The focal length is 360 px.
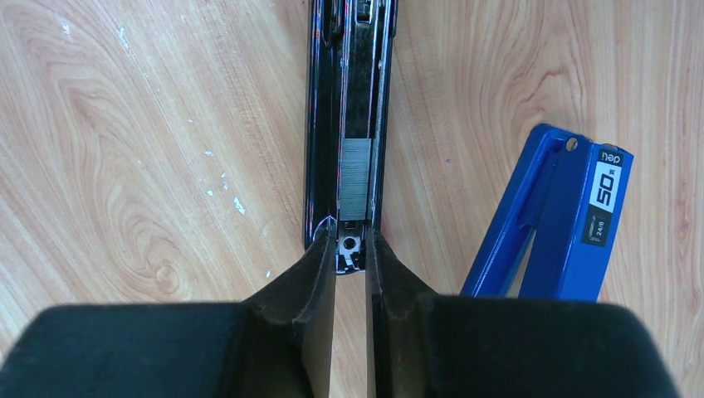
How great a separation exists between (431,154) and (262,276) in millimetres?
101

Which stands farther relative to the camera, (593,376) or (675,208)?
(675,208)

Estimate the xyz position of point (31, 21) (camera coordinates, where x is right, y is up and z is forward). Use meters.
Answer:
(-0.114, 0.063, 0.128)

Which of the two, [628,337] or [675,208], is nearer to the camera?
[628,337]

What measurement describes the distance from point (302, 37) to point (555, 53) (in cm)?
11.5

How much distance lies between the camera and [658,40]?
6.60 inches

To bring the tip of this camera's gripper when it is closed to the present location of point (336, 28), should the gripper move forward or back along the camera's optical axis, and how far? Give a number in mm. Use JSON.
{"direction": "back", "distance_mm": 24}

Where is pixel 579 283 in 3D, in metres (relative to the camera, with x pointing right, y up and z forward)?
(0.097, -0.036, 0.148)

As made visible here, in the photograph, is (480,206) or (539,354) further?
(480,206)

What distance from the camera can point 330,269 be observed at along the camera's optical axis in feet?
0.38

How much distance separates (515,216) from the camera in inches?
6.97

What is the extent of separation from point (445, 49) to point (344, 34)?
0.05 metres

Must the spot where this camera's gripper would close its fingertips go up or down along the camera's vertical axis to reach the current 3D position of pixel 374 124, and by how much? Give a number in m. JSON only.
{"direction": "up", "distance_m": 0.045}

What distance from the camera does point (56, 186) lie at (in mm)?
147

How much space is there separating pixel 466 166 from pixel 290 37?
0.10 metres

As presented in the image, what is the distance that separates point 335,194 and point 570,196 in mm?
99

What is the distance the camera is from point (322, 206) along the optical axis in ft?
0.49

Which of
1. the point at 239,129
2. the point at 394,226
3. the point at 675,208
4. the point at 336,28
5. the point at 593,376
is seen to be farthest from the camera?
the point at 675,208

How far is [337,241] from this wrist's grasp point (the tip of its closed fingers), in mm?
2

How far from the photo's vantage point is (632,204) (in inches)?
7.77

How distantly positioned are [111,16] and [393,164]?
0.13 m

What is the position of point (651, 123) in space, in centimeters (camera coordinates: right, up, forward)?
(15.7, 3.8, 18.2)

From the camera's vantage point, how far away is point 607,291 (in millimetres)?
217

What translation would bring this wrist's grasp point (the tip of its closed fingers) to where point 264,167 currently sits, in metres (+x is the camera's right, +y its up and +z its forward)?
(-0.031, 0.031, 0.009)

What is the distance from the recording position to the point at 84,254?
15.9 cm

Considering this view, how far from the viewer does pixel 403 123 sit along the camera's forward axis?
16.2 centimetres

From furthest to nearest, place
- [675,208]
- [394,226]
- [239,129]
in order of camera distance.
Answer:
[675,208]
[394,226]
[239,129]
